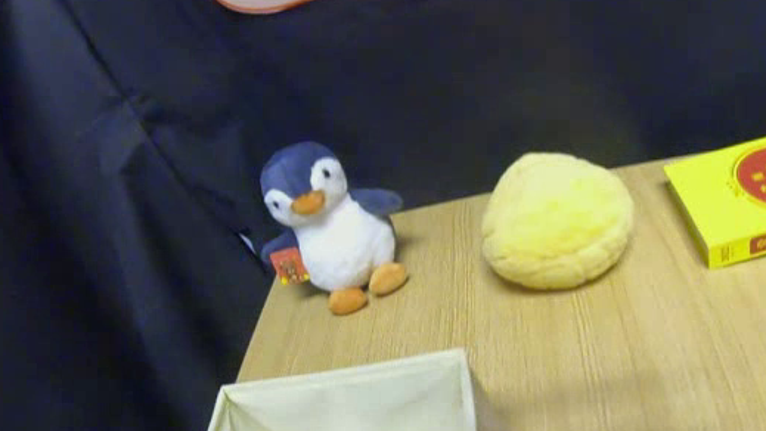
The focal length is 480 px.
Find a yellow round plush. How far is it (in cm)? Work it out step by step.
Location: (555, 222)
Endpoints: (489, 201), (625, 246)
Apparent size = sqrt((625 - 489)^2 + (246 - 201)^2) = 143 px
Actual size: about 14.9 cm
Depth = focal length * actual size / apparent size = 480 * 14.9 / 143 = 50.0 cm
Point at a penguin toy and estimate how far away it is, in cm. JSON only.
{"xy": [340, 225], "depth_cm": 54.8}
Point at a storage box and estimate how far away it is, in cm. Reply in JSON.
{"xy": [399, 414], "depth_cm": 33.5}
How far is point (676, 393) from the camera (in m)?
0.381
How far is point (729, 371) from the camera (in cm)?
37.5
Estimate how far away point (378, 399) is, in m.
0.322
